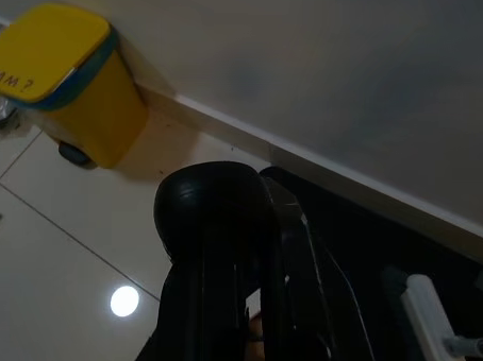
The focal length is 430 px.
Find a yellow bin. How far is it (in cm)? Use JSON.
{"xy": [54, 61], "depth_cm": 72.4}
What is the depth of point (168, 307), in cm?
7.1
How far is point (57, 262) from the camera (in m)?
0.838
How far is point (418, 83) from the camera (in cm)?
44.4
